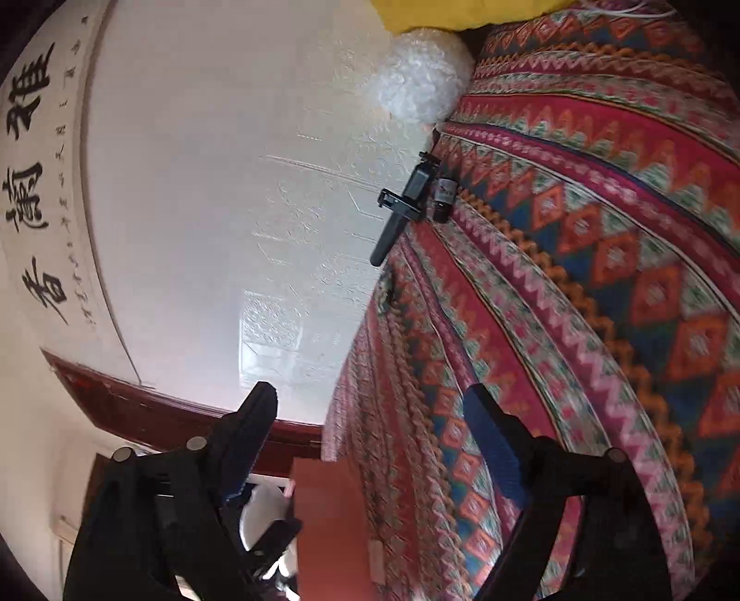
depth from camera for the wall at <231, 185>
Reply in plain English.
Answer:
Along the camera's viewing axis, the wall at <231, 185> is 50.7 cm out.
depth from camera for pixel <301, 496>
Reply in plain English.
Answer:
Along the camera's viewing axis, pixel <301, 496> is 36.6 cm out.
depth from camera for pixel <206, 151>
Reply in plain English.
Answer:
Along the camera's viewing axis, pixel <206, 151> is 44.8 cm out.
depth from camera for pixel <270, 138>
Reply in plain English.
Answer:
Along the camera's viewing axis, pixel <270, 138> is 45.9 cm out.
